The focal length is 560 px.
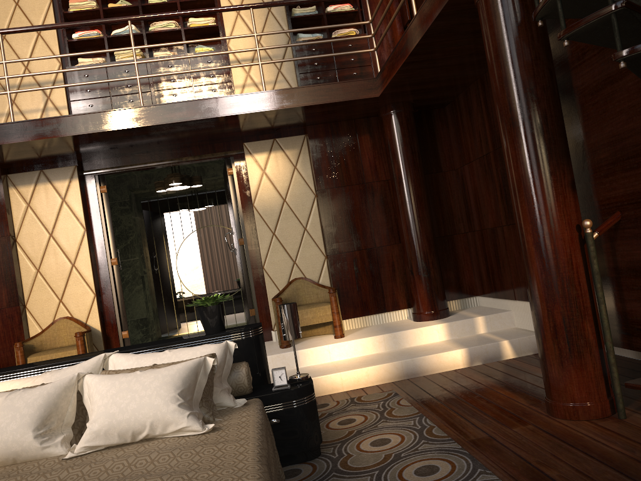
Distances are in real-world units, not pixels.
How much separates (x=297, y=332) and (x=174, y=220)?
14.9ft

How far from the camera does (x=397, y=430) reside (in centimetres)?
291

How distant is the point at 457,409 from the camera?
3.11 meters

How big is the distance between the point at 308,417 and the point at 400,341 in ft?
6.42

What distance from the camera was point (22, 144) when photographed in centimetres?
428

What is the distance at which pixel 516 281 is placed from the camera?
443 centimetres

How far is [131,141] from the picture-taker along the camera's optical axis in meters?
4.70

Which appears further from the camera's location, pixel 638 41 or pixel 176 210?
pixel 176 210

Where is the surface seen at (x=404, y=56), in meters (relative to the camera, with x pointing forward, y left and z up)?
(3.81, -0.57, 1.27)

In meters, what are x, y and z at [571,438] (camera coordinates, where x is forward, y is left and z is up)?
(2.45, -1.10, -0.87)

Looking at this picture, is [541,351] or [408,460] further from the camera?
[541,351]

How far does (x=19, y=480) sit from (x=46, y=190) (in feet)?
11.9

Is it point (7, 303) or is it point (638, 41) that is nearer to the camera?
point (638, 41)

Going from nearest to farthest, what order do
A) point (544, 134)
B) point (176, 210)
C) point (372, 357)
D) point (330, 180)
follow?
point (544, 134), point (372, 357), point (330, 180), point (176, 210)

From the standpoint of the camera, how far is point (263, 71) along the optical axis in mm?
5222

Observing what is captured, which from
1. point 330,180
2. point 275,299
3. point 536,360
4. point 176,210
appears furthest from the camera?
point 176,210

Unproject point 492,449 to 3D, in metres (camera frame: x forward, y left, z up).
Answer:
(2.46, -0.76, -0.93)

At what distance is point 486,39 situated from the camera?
111 inches

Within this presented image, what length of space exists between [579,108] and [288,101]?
7.70 ft

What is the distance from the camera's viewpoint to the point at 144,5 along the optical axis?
527cm

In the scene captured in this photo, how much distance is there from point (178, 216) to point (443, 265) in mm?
3437

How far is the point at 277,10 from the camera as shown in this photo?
5272mm

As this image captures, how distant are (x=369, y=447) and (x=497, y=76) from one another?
1.95m
